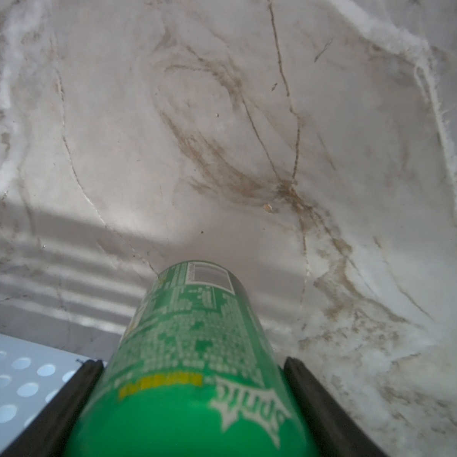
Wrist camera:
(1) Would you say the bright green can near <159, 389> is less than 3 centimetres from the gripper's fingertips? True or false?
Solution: false
